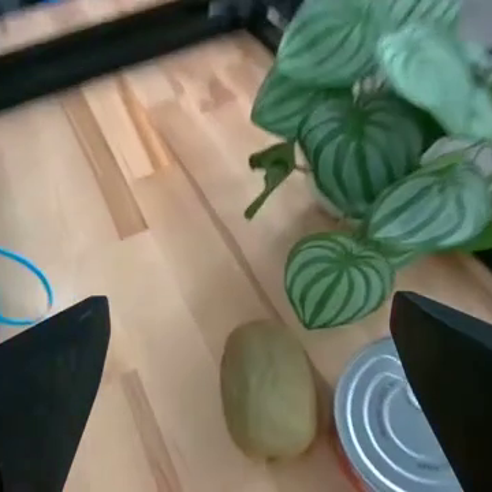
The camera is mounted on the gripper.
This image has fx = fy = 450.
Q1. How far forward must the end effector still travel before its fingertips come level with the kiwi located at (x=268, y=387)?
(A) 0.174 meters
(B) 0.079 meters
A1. (B)

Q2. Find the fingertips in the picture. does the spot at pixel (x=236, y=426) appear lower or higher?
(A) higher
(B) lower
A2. (B)

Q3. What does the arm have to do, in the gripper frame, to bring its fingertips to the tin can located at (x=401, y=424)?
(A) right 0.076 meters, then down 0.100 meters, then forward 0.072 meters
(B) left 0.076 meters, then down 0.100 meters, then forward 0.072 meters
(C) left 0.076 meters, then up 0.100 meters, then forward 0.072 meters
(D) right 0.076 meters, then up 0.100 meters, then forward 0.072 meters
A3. (A)

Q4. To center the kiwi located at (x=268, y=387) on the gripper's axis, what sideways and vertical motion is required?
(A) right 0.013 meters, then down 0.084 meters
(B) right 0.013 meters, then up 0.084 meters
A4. (A)

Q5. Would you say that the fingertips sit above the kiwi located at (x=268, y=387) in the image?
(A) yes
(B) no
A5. (A)

